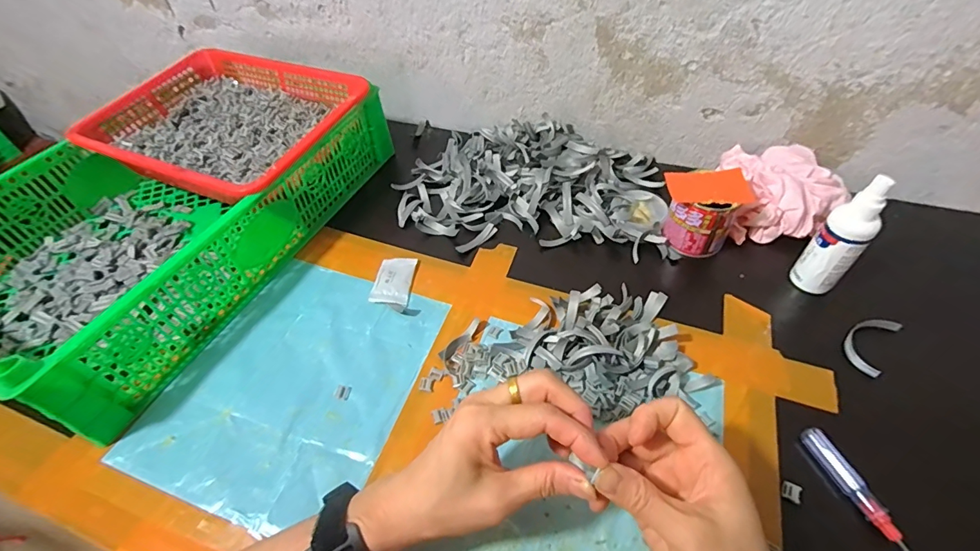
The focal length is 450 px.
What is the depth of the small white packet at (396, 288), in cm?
49.1
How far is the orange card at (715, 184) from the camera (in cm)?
47.1
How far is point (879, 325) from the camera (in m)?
0.417
